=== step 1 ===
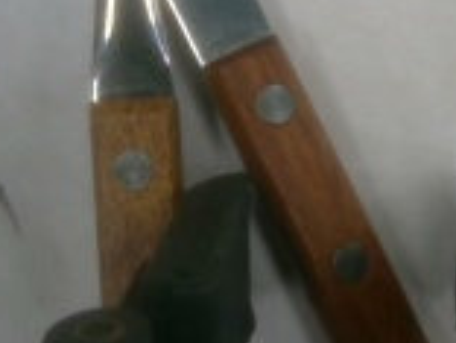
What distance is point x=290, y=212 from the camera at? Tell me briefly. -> The image puts point x=290, y=212 at a depth of 9.8 cm.
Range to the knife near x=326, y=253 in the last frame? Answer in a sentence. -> The camera is separated from the knife near x=326, y=253 in the last frame by 9.9 cm.
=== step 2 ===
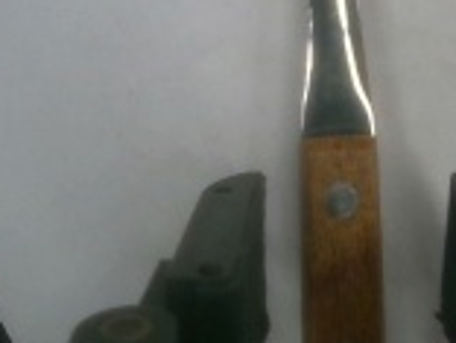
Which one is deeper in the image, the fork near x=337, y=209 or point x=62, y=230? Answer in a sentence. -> When point x=62, y=230 and the fork near x=337, y=209 are compared by camera distance, the farther is point x=62, y=230.
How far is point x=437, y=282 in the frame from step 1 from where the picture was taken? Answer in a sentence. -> Measured from the camera, point x=437, y=282 in the frame from step 1 is 11.1 cm away.
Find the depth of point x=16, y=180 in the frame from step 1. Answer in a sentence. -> The distance between the lens and point x=16, y=180 in the frame from step 1 is 11.4 cm.
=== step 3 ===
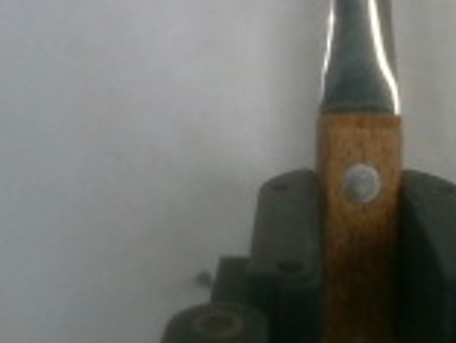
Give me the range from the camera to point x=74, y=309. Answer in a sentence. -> From where the picture was taken, point x=74, y=309 is about 12.6 cm away.
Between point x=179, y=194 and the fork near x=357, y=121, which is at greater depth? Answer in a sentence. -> Of the pair point x=179, y=194 and the fork near x=357, y=121, the one farther out is point x=179, y=194.
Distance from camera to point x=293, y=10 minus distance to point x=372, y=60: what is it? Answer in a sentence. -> Along the optical axis, point x=293, y=10 is offset behind point x=372, y=60 by 3.6 cm.
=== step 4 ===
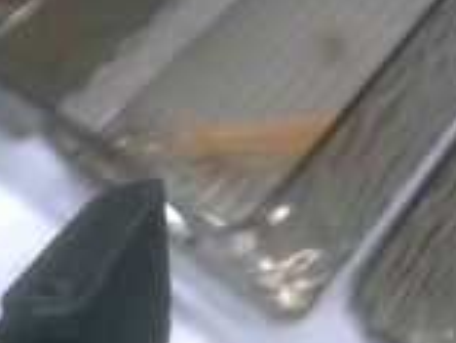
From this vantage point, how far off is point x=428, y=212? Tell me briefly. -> The camera is separated from point x=428, y=212 by 18.2 cm.
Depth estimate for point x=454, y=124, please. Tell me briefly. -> The z-distance from the camera to point x=454, y=124 is 27.4 cm.
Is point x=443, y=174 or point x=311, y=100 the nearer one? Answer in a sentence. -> Looking at point x=443, y=174 and point x=311, y=100, what sits nearer the lens is point x=443, y=174.
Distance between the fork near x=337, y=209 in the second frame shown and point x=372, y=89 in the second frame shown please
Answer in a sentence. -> The distance of the fork near x=337, y=209 in the second frame shown from point x=372, y=89 in the second frame shown is about 2.6 cm.
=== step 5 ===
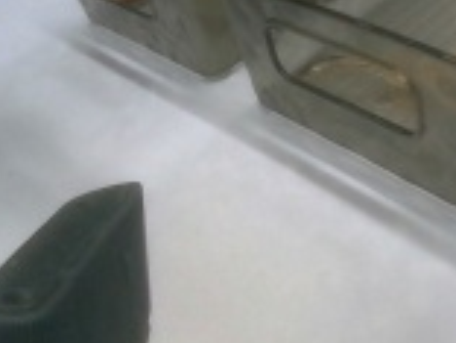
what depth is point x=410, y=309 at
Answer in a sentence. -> From the viewpoint of this photo, point x=410, y=309 is 22.2 cm away.
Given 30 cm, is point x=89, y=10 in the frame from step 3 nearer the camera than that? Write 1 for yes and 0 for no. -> 1
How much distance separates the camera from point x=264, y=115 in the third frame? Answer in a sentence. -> From the lens, point x=264, y=115 in the third frame is about 12.1 cm away.
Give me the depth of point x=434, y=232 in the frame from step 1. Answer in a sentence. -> In camera coordinates, point x=434, y=232 in the frame from step 1 has a depth of 11.0 cm.
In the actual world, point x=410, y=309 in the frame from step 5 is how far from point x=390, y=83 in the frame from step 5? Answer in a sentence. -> The distance of point x=410, y=309 in the frame from step 5 from point x=390, y=83 in the frame from step 5 is about 11.9 cm.
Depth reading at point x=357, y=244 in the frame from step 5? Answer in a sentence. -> The z-distance from the camera to point x=357, y=244 in the frame from step 5 is 25.0 cm.
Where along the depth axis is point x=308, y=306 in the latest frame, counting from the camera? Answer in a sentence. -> The range from the camera to point x=308, y=306 in the latest frame is 23.7 cm.
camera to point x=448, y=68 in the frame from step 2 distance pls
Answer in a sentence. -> Point x=448, y=68 in the frame from step 2 sits 11.4 cm from the camera.
